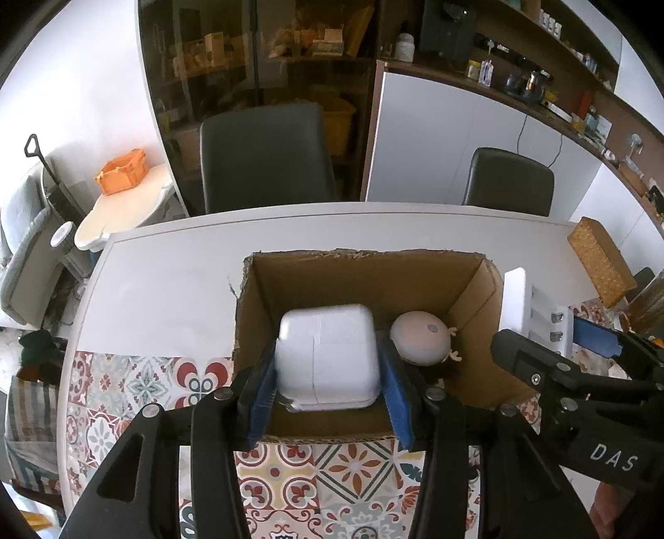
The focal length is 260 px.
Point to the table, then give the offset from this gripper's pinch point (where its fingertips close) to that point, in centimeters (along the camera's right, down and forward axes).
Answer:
[165,290], offset (-26.8, -2.1, 22.7)

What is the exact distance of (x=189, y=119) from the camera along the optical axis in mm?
761

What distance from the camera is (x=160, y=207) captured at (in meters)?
0.900

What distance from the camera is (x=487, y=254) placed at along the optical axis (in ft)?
1.418

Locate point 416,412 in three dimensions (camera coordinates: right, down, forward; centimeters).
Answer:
(2.7, 4.0, 6.7)

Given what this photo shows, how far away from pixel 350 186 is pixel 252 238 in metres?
0.845

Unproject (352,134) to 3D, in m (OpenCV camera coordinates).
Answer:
(0.095, -0.620, 0.942)

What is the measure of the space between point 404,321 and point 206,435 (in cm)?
24.7

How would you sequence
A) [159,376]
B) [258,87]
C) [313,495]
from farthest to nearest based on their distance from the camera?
[258,87], [159,376], [313,495]

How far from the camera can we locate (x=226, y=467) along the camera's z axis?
0.149ft

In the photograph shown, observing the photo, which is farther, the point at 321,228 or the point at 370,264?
the point at 321,228

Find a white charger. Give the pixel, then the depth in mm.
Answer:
(327, 356), 96 mm

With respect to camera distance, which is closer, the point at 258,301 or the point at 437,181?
the point at 258,301

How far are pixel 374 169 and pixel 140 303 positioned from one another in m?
0.874

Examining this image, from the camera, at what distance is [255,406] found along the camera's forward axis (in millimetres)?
70

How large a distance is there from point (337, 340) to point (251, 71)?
100.2 cm

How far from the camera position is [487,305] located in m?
0.223

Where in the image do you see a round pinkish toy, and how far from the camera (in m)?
[421,338], 0.252 m

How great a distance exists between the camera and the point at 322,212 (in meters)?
0.471

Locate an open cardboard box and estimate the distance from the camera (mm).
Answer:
[365, 265], 220 mm

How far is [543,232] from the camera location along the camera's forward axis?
0.500 m
